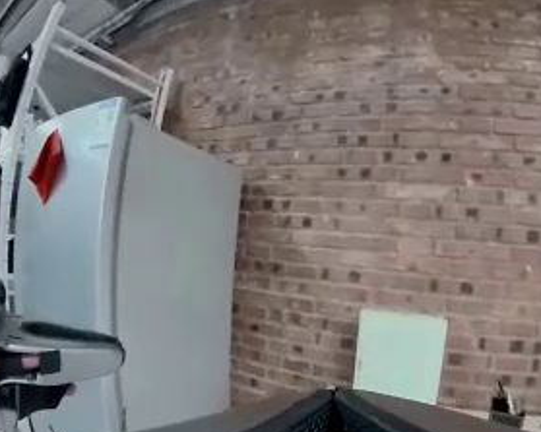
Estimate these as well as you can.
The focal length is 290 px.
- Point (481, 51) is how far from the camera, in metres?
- Roughly 0.788 metres from the viewpoint.
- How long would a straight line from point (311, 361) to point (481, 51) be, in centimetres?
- Just about 126.5 centimetres.
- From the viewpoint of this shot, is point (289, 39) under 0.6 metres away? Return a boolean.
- false
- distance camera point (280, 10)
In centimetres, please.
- 121.4 centimetres or so.
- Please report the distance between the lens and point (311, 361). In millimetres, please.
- It's 967 millimetres away.
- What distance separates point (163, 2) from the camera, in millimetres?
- Depth: 1648 millimetres.
